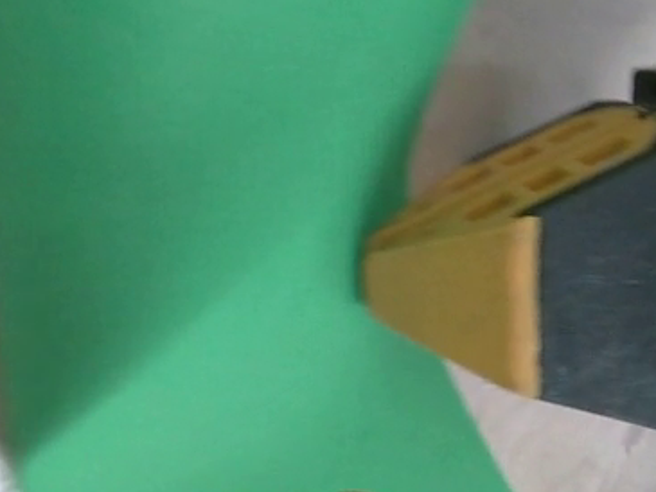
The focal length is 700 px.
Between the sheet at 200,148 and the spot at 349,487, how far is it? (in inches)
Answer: 3.6 inches.
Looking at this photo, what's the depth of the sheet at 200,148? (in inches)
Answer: 4.6 inches.
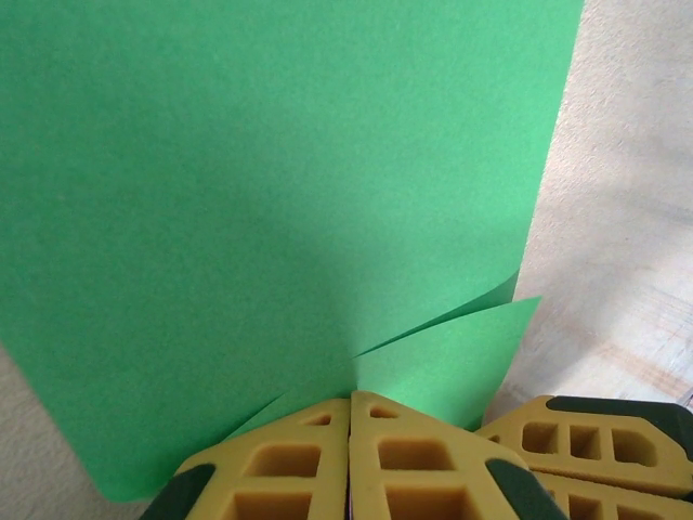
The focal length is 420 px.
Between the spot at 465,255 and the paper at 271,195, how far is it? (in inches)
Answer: 2.1 inches.
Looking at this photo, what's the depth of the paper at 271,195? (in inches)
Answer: 2.4 inches.
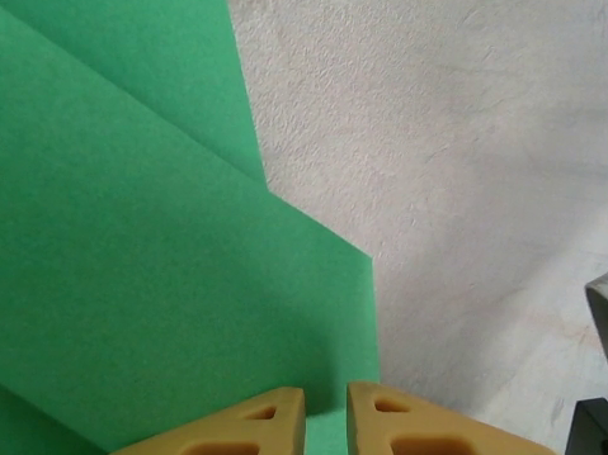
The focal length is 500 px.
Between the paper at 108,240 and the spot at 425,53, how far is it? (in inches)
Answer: 3.9 inches.
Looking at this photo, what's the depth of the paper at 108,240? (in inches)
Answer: 2.7 inches.
